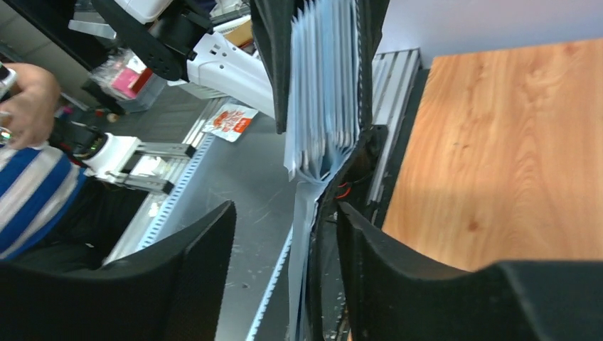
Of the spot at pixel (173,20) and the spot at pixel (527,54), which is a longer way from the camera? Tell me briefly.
Probably the spot at pixel (527,54).
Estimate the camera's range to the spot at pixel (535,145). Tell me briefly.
Around 0.416 meters.
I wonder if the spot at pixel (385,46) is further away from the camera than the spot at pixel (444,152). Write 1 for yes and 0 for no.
1
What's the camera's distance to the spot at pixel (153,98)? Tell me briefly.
I'd say 3.248 meters.
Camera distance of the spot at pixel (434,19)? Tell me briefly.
I'd say 0.570 meters.
